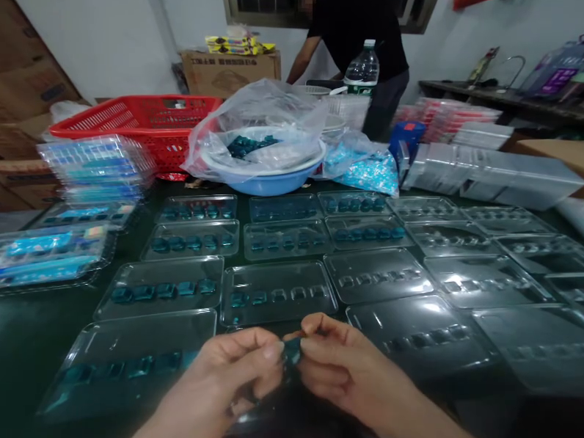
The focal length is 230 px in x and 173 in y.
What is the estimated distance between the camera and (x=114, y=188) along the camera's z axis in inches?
18.96

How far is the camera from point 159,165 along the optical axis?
55.2 centimetres

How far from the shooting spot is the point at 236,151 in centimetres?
52.1

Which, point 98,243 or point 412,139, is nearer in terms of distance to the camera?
point 98,243

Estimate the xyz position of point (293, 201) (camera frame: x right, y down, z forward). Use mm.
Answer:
(4, -55, 532)

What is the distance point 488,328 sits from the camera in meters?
0.297

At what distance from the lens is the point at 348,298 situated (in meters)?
0.322

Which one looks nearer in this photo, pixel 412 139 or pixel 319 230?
pixel 319 230

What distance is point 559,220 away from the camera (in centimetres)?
49.7

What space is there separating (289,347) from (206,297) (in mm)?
176

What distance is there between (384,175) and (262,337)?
531mm

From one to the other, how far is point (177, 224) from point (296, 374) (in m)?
0.381

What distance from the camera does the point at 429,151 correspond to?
1.838 feet

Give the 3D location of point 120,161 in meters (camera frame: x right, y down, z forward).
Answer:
(-0.340, -0.152, 0.468)

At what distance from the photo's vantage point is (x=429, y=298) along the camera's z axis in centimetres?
32.5

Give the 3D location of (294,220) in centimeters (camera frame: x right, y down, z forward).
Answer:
(0.6, 0.3, 47.4)

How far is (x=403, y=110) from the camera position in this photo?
92.7 centimetres

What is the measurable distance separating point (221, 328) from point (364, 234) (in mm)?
303

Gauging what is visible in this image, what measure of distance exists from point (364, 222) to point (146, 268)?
1.316ft

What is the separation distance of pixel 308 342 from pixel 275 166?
0.343m
